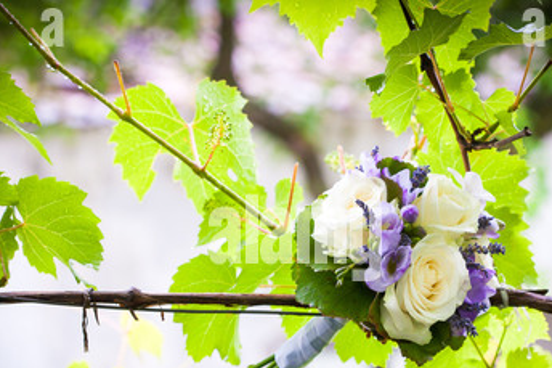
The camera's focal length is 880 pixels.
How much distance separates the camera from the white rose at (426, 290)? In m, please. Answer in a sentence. The distance between the lens and the white rose at (426, 290) is 0.640 m.
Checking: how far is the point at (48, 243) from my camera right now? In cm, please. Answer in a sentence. The point at (48, 243) sits 75.4 cm from the camera.
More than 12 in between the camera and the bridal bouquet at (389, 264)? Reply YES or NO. YES.
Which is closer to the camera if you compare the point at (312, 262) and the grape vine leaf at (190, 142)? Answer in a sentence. In the depth comparison of the point at (312, 262) and the grape vine leaf at (190, 142), the closer one is the point at (312, 262).
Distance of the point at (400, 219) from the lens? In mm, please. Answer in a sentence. The depth of the point at (400, 219) is 650 mm.
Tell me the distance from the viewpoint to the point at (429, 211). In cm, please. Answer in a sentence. The distance between the lens and the point at (429, 211) is 65.2 cm.
